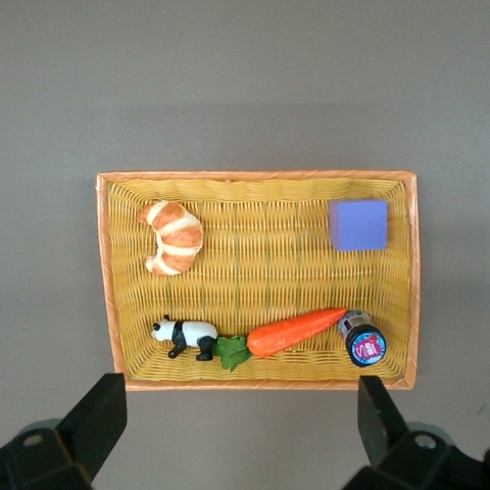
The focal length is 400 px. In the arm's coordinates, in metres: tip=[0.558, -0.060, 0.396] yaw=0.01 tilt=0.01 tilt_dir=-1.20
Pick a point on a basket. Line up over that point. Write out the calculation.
Basket: at (266, 265)
Spot straight below the gripper: (258, 266)
Offset right in the image ≈ 0.012 m
Offset up in the image ≈ 0.000 m
Image right, in the arm's axes = (cos(yaw), sin(yaw)) = (cos(0.01), sin(0.01)) = (1.000, 0.010)
Image up, in the arm's axes = (-sin(yaw), cos(yaw)) = (-0.010, 1.000)
Move = offset right × image right + offset up × image up = 0.012 × (1.000, 0.010) + 0.000 × (-0.010, 1.000) = (0.012, 0.000) m
Target = tip + move = (0.558, -0.060) + (0.012, 0.000) = (0.570, -0.060) m
Length of the move = √(0.012² + 0.000²) = 0.012 m
Lined up already (within 0.02 m)? 0.012 < 0.02, so yes
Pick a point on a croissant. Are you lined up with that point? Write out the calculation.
Croissant: at (178, 229)
Spot straight below the gripper: (258, 266)
Offset right in the image ≈ -0.099 m
Offset up in the image ≈ 0.056 m
Image right, in the arm's axes = (cos(yaw), sin(yaw)) = (cos(0.01), sin(0.01)) = (1.000, 0.010)
Image up, in the arm's axes = (-sin(yaw), cos(yaw)) = (-0.010, 1.000)
Move = offset right × image right + offset up × image up = -0.099 × (1.000, 0.010) + 0.056 × (-0.010, 1.000) = (-0.100, 0.055) m
Target = tip + move = (0.558, -0.060) + (-0.100, 0.055) = (0.458, -0.005) m
Length of the move = √((-0.100)² + 0.055²) = 0.114 m
Lined up (within 0.02 m)? 0.114 ≥ 0.02, so no
